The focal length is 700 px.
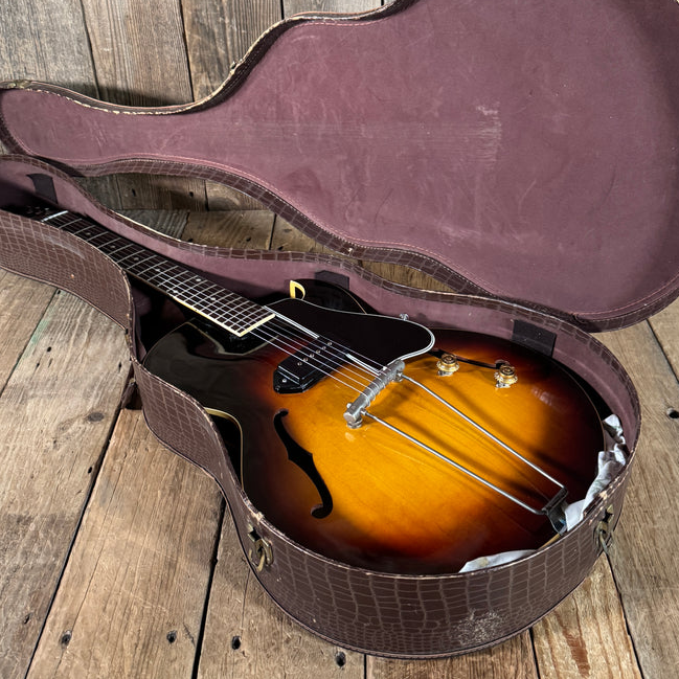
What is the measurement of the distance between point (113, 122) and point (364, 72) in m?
0.54

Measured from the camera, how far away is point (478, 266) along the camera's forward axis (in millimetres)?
1140

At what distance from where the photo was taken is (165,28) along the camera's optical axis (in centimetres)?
142

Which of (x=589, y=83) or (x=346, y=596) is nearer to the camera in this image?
(x=346, y=596)

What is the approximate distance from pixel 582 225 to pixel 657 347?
0.37 meters

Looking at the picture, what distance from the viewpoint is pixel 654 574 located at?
0.91 m

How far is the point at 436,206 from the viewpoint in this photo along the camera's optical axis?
114 cm

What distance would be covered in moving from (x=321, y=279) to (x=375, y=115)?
289mm

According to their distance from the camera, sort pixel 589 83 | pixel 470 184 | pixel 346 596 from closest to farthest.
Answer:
pixel 346 596 → pixel 589 83 → pixel 470 184

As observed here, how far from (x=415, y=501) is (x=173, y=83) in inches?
43.5

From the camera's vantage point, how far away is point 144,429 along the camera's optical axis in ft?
3.69

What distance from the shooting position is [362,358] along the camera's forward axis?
1.04 metres

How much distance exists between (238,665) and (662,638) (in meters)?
0.50

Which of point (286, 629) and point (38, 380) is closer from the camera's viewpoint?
point (286, 629)

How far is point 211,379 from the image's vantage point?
1.03 m

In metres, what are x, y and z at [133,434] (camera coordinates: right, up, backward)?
(-0.32, -0.15, -1.11)

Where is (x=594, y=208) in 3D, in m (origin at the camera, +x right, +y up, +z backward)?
(0.37, 0.19, -0.99)

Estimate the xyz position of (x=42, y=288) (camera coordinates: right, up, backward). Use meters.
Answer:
(-0.60, 0.10, -1.43)

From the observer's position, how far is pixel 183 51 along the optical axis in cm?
146

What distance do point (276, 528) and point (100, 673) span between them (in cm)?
28

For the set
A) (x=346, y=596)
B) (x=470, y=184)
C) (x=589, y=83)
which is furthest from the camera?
(x=470, y=184)

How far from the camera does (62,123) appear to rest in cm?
138

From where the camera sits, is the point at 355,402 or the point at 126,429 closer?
the point at 355,402
